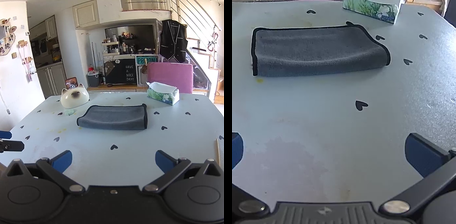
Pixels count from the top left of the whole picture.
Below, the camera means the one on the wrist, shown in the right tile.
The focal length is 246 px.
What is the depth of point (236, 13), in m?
0.66
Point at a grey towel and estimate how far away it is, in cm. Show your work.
Location: (316, 51)
Edge pixels: (251, 53), (383, 45)
Apparent size = √((383 - 251)² + (53 - 45)²) = 132 px
Actual size ≈ 29.4 cm
Depth = focal length × actual size / apparent size = 246 × 29.4 / 132 = 54.8 cm
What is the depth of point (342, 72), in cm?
50.8
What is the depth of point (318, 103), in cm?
43.4
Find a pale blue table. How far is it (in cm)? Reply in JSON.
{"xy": [291, 117], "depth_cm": 40.1}
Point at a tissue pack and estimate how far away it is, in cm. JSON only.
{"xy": [372, 2], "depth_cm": 69.9}
